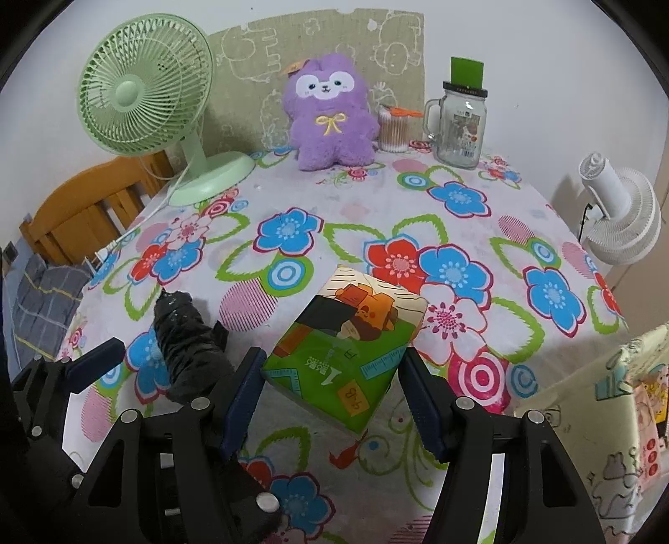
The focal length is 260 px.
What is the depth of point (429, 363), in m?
0.16
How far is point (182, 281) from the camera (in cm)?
23.8
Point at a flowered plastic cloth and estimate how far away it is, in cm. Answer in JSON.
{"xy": [460, 201], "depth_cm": 28.2}
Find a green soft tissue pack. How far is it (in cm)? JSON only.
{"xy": [347, 347], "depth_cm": 10.8}
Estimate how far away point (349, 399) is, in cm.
9.5
